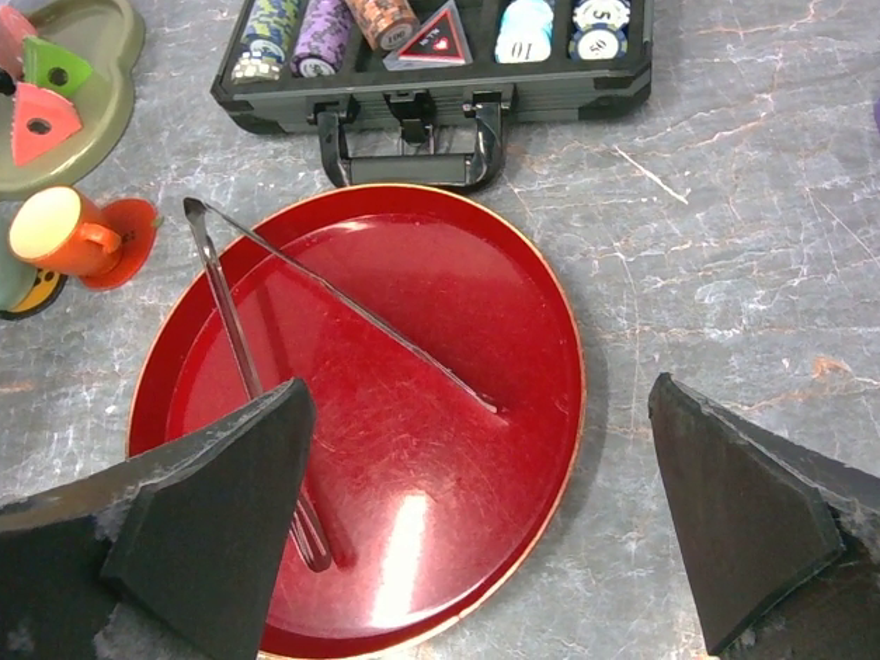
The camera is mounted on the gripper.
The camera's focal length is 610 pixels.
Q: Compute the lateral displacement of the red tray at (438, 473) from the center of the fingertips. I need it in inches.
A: 1.1 inches to the left.
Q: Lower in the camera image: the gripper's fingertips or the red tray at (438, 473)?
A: The red tray at (438, 473).
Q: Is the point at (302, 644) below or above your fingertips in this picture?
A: Below.
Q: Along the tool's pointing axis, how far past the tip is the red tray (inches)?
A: 3.1 inches.
